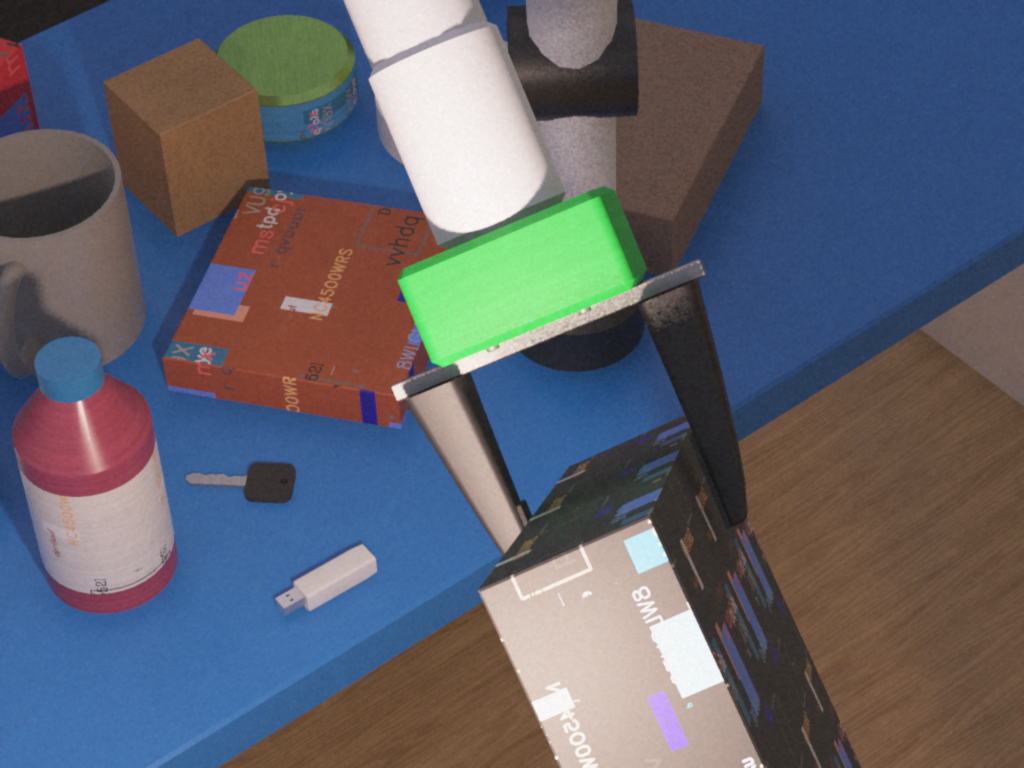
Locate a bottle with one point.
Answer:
(94,482)

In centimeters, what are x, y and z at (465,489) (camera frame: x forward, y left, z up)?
(87.6, 1.6, -3.7)

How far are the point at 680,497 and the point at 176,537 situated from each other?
481 mm

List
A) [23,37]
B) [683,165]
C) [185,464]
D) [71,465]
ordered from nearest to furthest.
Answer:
[71,465]
[185,464]
[683,165]
[23,37]

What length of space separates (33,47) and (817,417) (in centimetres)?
105.0

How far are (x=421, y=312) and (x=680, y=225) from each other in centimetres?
53.2

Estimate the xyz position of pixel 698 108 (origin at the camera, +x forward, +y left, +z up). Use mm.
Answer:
(1412, -105, 155)

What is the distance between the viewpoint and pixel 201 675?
3.912 ft

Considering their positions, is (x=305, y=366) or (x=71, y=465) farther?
(x=305, y=366)

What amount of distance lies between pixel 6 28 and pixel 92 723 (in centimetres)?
84.1

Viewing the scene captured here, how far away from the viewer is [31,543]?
125.5 cm

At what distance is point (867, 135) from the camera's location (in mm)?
1458

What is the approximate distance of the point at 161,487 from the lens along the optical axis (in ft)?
3.94

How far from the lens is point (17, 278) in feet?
4.17

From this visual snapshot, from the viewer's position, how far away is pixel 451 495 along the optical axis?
1269 mm

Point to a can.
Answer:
(295,74)

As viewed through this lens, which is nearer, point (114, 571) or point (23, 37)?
point (114, 571)

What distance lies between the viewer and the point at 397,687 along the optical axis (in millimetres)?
2169

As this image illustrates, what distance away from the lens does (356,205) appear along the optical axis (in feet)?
4.56
